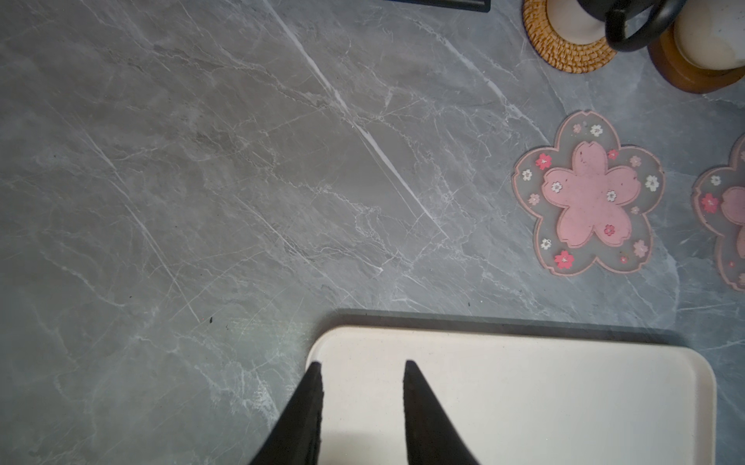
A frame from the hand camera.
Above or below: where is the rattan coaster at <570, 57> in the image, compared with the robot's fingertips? Above
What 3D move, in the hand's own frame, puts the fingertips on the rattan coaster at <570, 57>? Right: 0.209 m; up: 0.114 m; forward: 0.238 m
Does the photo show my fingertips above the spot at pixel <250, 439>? Yes
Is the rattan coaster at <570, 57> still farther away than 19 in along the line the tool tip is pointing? No
